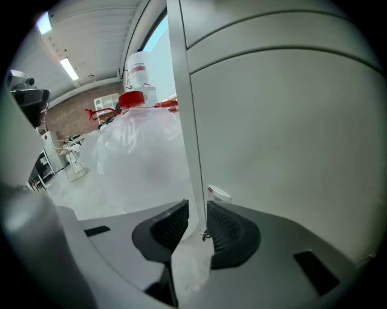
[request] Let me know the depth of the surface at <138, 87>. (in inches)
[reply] Its depth is about 35.2 in.
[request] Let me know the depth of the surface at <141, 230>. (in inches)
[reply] Its depth is about 1.9 in.
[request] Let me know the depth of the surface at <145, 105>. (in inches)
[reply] Its depth is about 37.3 in.
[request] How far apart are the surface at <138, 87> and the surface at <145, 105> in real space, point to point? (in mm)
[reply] 288 mm or so.
